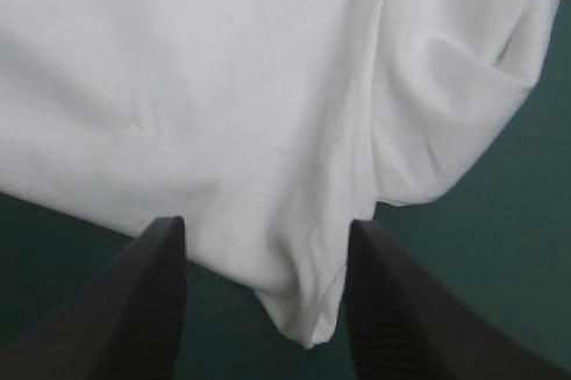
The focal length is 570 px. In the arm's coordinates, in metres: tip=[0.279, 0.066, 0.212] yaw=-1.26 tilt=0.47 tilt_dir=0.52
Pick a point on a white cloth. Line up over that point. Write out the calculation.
White cloth: pixel (254, 48)
Spot straight below the gripper: (290, 213)
Error right in the picture ≈ -0.017 m
Error up in the picture ≈ 0.072 m
Picture right, in the arm's axes = (cos(yaw), sin(yaw)) = (cos(-1.26), sin(-1.26)) = (0.306, -0.952)
Picture up, in the arm's axes = (-sin(yaw), cos(yaw)) = (0.952, 0.306)
Move = error right × picture right + error up × picture up = -0.017 × (0.306, -0.952) + 0.072 × (0.952, 0.306) = (0.063, 0.038) m
Goal = tip + move = (0.279, 0.066) + (0.063, 0.038) = (0.342, 0.104) m
Distance to move = √(0.063² + 0.038²) = 0.074 m
Lined up before the move (within 0.02 m)? 0.074 ≥ 0.02, so no
